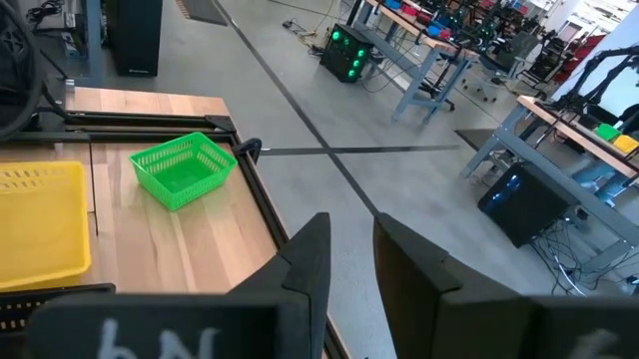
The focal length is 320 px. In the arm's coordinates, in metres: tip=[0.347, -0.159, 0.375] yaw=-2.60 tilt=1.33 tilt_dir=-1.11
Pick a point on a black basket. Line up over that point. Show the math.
Black basket: pixel (18, 302)
Spot straight below the gripper: below the picture
Offset right in the picture ~ -0.209 m
Offset up in the picture ~ 0.094 m
Picture right, in the arm's axes = (cos(yaw), sin(yaw)) = (cos(-2.60), sin(-2.60)) = (-0.857, -0.516)
Picture up, in the arm's axes = (-sin(yaw), cos(yaw)) = (0.516, -0.857)
Move = offset right * picture right + offset up * picture up = -0.209 * (-0.857, -0.516) + 0.094 * (0.516, -0.857) = (0.228, 0.027) m
Goal = tip + move = (0.347, -0.159) + (0.228, 0.027) = (0.575, -0.132) m
Distance to move = sqrt(0.228**2 + 0.027**2) = 0.230 m
Lined up to begin with (within 0.02 m)? 0.230 >= 0.02, so no
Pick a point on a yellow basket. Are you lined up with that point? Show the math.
Yellow basket: pixel (45, 254)
Spot straight below the gripper: below the picture
Offset right in the picture ~ -0.244 m
Offset up in the picture ~ 0.175 m
Picture right, in the arm's axes = (cos(yaw), sin(yaw)) = (cos(-2.60), sin(-2.60)) = (-0.857, -0.516)
Picture up, in the arm's axes = (-sin(yaw), cos(yaw)) = (0.516, -0.857)
Move = offset right * picture right + offset up * picture up = -0.244 * (-0.857, -0.516) + 0.175 * (0.516, -0.857) = (0.299, -0.024) m
Goal = tip + move = (0.347, -0.159) + (0.299, -0.024) = (0.646, -0.183) m
Distance to move = sqrt(0.299**2 + (-0.024)**2) = 0.300 m
Lined up (within 0.02 m)? 0.300 >= 0.02, so no
